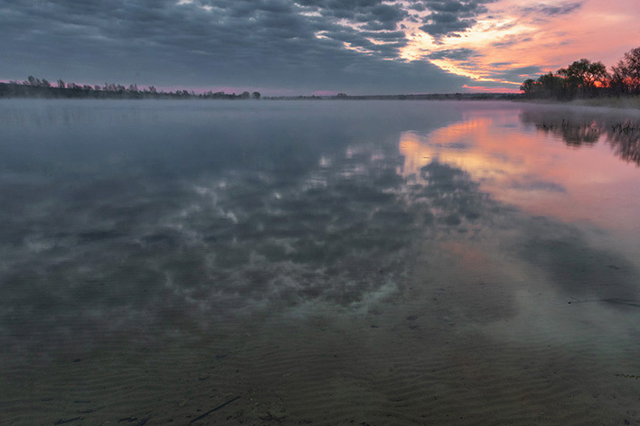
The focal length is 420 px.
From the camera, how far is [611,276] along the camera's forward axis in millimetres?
6216

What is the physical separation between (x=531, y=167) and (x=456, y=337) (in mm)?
14159

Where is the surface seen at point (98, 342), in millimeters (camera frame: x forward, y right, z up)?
(5622, -2542, -1559)

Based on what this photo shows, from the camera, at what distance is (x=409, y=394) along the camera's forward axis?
4085 millimetres

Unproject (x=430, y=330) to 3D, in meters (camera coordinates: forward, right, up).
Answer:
(5.17, 1.45, -1.52)

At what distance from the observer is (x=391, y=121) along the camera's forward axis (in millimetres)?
49984

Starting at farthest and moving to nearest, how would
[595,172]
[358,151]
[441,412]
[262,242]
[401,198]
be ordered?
[358,151] → [595,172] → [401,198] → [262,242] → [441,412]

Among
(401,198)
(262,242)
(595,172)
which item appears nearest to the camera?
(262,242)

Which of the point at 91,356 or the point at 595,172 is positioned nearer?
the point at 91,356

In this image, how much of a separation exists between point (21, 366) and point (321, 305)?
10.9 ft

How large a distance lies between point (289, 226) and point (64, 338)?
4.81 m

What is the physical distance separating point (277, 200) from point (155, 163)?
9.91 m

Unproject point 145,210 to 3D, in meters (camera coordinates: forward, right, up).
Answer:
(11.88, -4.28, 0.05)

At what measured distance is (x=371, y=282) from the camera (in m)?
6.68

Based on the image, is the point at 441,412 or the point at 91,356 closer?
the point at 441,412

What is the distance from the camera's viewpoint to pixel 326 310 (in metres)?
5.93

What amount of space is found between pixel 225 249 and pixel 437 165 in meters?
11.3

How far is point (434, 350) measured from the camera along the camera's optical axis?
15.6 feet

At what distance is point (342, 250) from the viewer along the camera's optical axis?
8.11 m

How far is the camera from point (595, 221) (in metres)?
9.13

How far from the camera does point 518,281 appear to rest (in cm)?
632

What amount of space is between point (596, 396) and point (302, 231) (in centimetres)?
661

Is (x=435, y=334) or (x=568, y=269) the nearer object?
(x=435, y=334)
